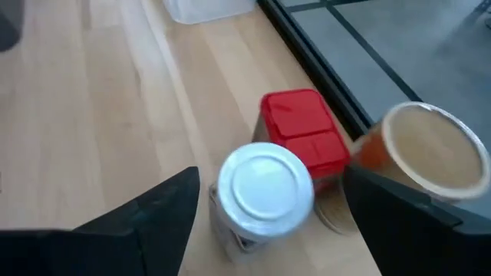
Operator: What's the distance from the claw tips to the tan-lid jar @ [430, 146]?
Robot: About 93 millimeters
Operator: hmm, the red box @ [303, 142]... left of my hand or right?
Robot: Right
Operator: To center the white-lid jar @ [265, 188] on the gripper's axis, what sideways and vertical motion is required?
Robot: Left 2 millimeters, down 3 millimeters
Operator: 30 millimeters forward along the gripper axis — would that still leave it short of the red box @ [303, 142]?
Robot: Yes
